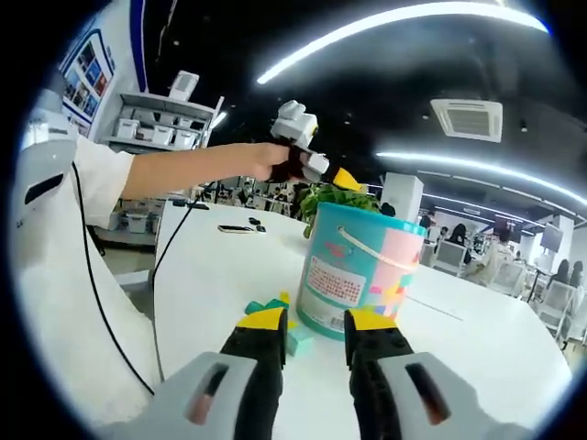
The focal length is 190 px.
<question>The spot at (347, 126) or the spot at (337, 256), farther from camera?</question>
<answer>spot at (347, 126)</answer>
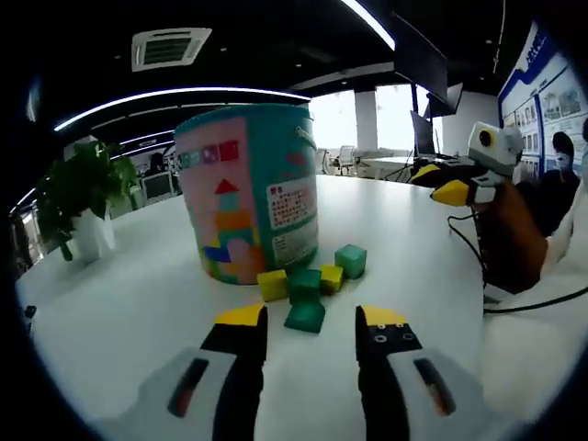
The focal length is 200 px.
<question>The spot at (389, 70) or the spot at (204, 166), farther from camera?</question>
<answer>spot at (389, 70)</answer>
